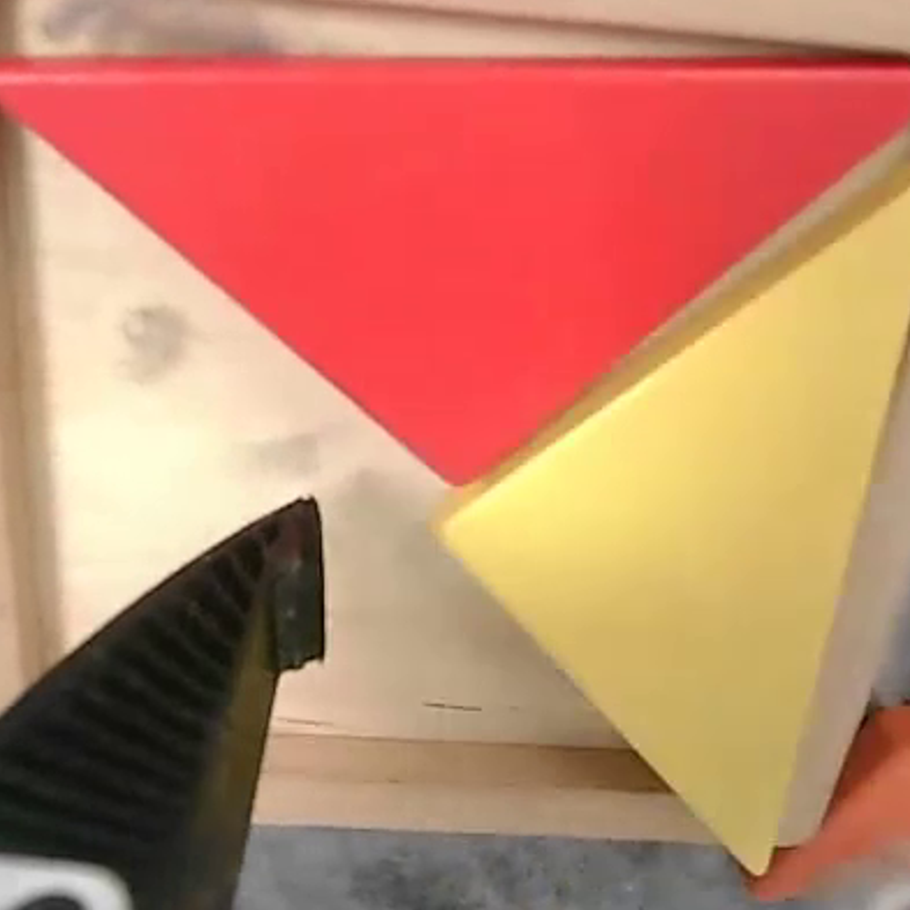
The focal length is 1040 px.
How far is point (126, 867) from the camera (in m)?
0.078
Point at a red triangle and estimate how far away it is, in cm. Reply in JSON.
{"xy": [457, 237], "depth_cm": 11.5}
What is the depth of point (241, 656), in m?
0.101
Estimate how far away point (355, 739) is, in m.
0.158
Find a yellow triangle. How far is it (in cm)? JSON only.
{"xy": [725, 515], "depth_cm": 13.0}
